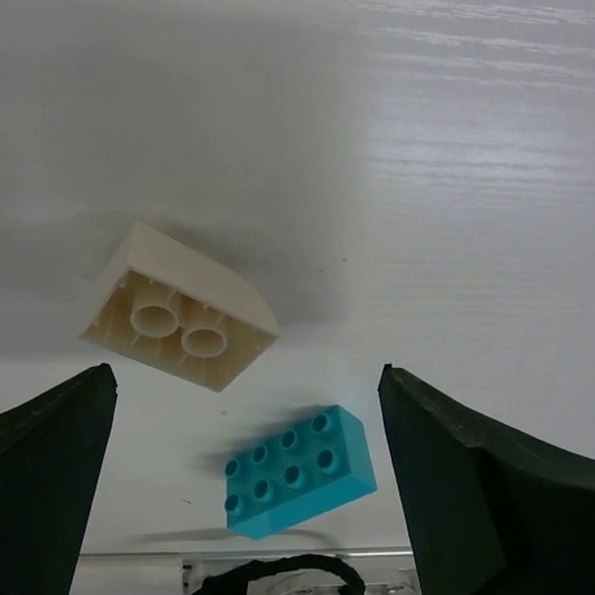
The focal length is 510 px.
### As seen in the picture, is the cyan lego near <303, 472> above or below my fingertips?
Below

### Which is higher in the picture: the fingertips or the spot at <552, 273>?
The spot at <552, 273>

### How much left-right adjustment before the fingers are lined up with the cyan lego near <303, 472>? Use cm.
Right 2.0 centimeters

